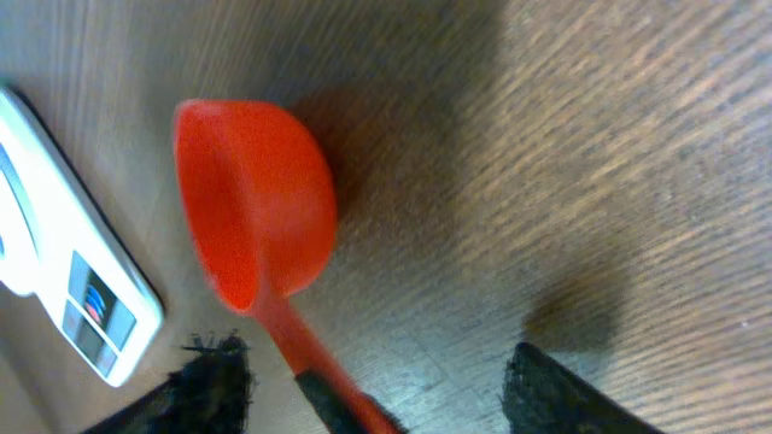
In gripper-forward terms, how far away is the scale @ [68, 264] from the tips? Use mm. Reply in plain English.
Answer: The approach depth from the fingertips to the scale @ [68, 264] is about 127 mm.
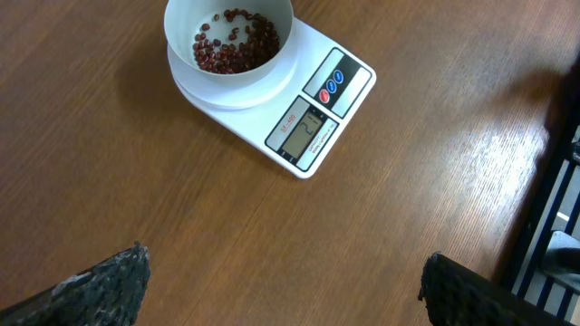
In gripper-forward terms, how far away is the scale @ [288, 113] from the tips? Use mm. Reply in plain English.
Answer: The approach depth from the fingertips to the scale @ [288, 113] is about 239 mm.
